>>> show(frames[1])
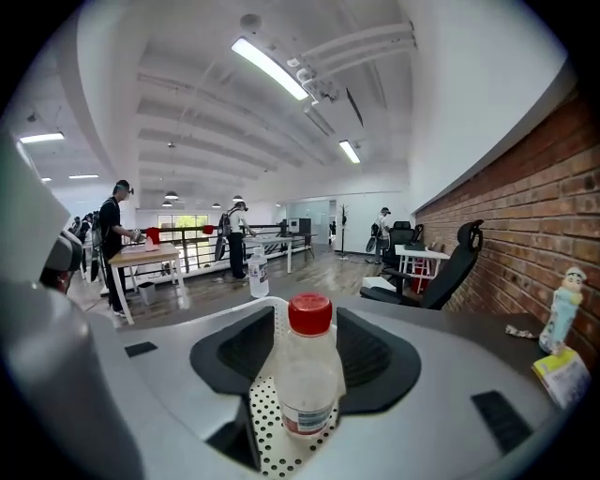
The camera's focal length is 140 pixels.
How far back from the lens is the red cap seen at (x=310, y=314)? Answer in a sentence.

Seen from the camera, the red cap seen at (x=310, y=314) lies at a depth of 9 centimeters.

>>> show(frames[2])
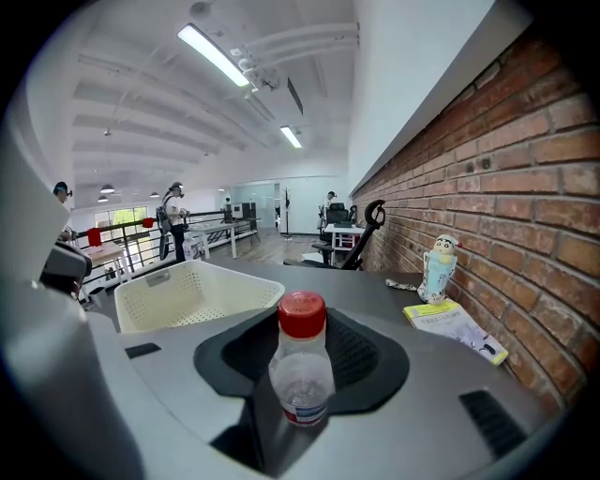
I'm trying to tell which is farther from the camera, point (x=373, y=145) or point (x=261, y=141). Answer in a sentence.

From the camera's viewpoint, the farther of point (x=373, y=145) and point (x=261, y=141) is point (x=261, y=141).

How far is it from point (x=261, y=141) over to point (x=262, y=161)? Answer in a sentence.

Taking depth into account, point (x=261, y=141) and point (x=262, y=161) are 86 centimeters apart.

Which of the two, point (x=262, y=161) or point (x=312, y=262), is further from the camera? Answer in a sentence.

Of point (x=262, y=161) and point (x=312, y=262), the one with the larger depth is point (x=262, y=161).

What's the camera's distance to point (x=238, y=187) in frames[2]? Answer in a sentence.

Point (x=238, y=187) in frames[2] lies at roughly 535 centimeters from the camera.

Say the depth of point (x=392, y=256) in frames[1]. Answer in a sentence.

Seen from the camera, point (x=392, y=256) in frames[1] lies at a depth of 237 centimeters.

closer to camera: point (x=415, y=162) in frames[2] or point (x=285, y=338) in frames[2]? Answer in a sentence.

The nearer to the camera, of point (x=415, y=162) in frames[2] and point (x=285, y=338) in frames[2], is point (x=285, y=338) in frames[2].

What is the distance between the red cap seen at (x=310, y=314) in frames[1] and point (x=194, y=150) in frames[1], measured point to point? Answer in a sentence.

The red cap seen at (x=310, y=314) in frames[1] and point (x=194, y=150) in frames[1] sit about 571 centimeters from each other.

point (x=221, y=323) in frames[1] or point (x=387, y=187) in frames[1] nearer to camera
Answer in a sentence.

Of point (x=221, y=323) in frames[1] and point (x=387, y=187) in frames[1], nearest the camera position is point (x=221, y=323) in frames[1].

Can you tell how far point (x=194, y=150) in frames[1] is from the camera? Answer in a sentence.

The estimated depth of point (x=194, y=150) in frames[1] from the camera is 350 centimeters.

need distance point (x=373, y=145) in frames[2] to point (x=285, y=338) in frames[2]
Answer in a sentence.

A string stretched from point (x=373, y=145) in frames[2] to point (x=285, y=338) in frames[2] would measure 142 centimeters.

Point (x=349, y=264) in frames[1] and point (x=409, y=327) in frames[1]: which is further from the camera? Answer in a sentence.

Of point (x=349, y=264) in frames[1] and point (x=409, y=327) in frames[1], the one farther from the camera is point (x=349, y=264) in frames[1].

